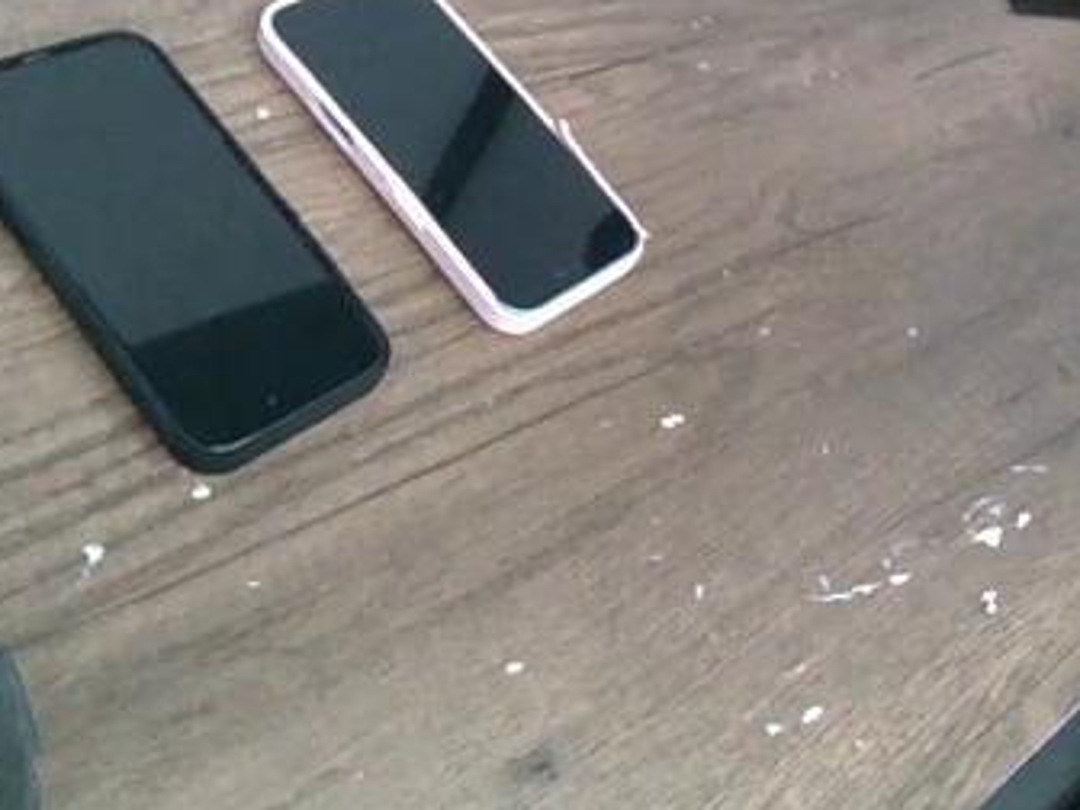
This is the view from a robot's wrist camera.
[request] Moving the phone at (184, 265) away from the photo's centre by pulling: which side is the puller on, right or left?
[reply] left
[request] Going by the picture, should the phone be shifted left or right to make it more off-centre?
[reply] left
